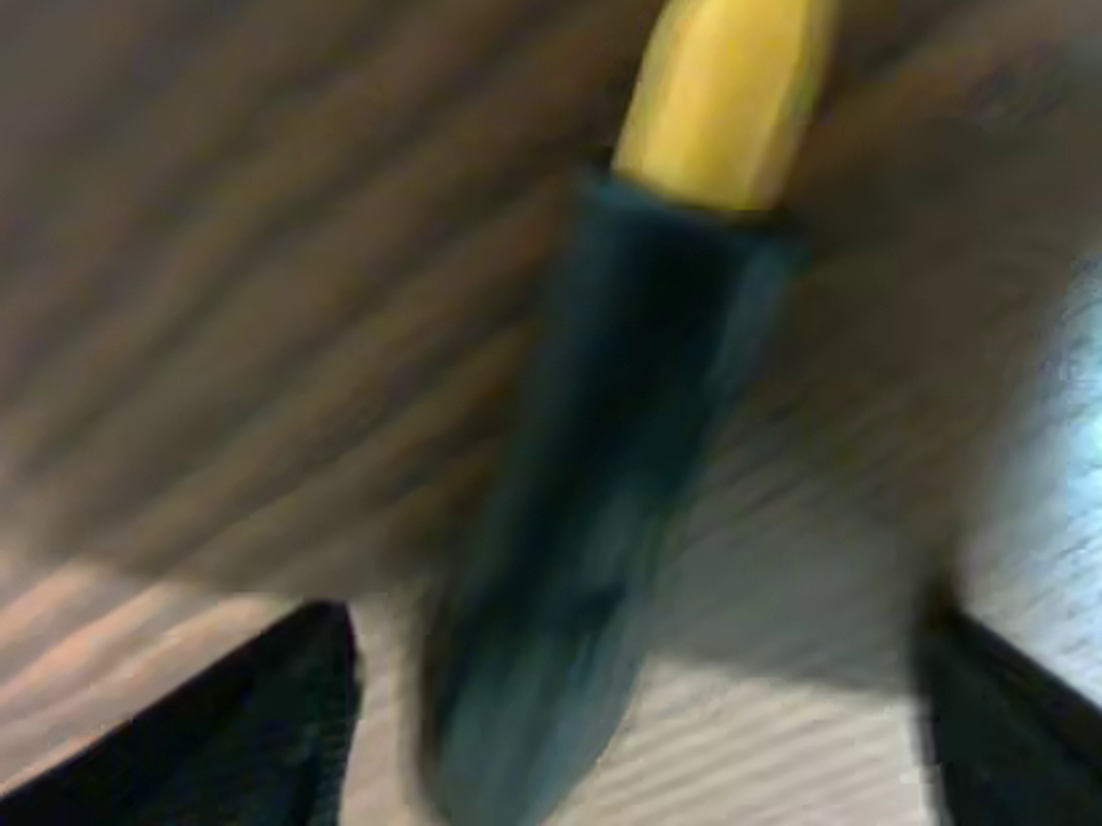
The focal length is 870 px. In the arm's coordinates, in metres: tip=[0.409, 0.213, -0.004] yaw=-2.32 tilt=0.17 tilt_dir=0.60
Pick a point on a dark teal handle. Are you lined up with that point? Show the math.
Dark teal handle: at (675, 272)
Spot straight below the gripper: (649, 613)
Error right in the image ≈ 0.005 m
Error up in the image ≈ 0.047 m
Image right, in the arm's axes = (cos(yaw), sin(yaw)) = (cos(-2.32), sin(-2.32)) = (-0.681, -0.732)
Image up, in the arm's axes = (-sin(yaw), cos(yaw)) = (0.732, -0.681)
Move = error right · image right + error up · image up = 0.005 · (-0.681, -0.732) + 0.047 · (0.732, -0.681) = (0.031, -0.036) m
New position = tip + move = (0.409, 0.213) + (0.031, -0.036) = (0.440, 0.177) m
Distance to move = √(0.031² + (-0.036)²) = 0.048 m
Lined up (within 0.02 m)? 0.048 ≥ 0.02, so no
